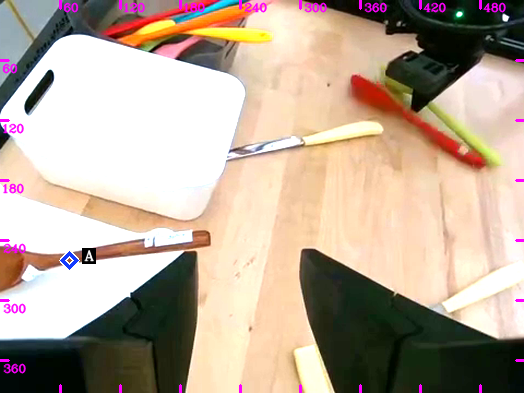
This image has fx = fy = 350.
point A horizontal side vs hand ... left
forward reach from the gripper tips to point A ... 0.145 m
